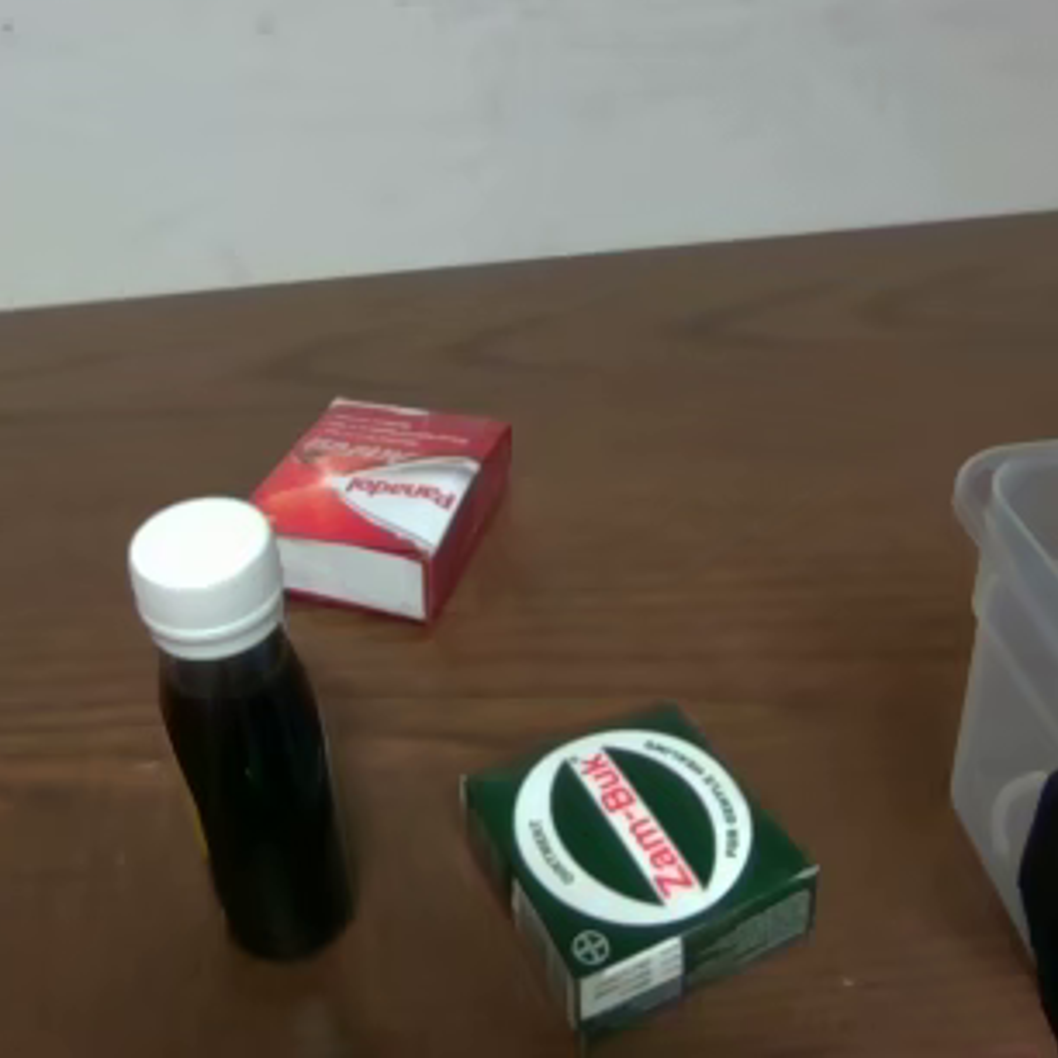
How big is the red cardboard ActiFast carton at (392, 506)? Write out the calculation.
True span: about 7.6 cm
Edge pixels: (264, 481), (481, 524)
Span in pixels = sqrt((481 - 264)^2 + (524 - 481)^2) = 221 px
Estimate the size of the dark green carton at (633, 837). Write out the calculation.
True span: about 6.4 cm
Edge pixels: (581, 733), (704, 980)
Span in pixels = sqrt((704 - 581)^2 + (980 - 733)^2) = 276 px
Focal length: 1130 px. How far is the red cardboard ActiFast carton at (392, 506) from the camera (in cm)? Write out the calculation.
Depth = focal length * true span / span in pixels = 1130 * 7.6 / 221 = 38.9 cm
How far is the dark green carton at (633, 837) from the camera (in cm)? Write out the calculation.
Depth = focal length * true span / span in pixels = 1130 * 6.4 / 276 = 26.2 cm
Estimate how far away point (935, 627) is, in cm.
35.2
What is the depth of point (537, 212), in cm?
60.0
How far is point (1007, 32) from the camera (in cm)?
56.7
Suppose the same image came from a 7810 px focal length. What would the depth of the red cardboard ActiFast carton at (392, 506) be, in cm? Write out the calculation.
Depth = focal length * true span / span in pixels = 7810 * 7.6 / 221 = 268.6 cm
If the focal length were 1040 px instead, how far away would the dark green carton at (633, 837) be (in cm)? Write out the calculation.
Depth = focal length * true span / span in pixels = 1040 * 6.4 / 276 = 24.1 cm
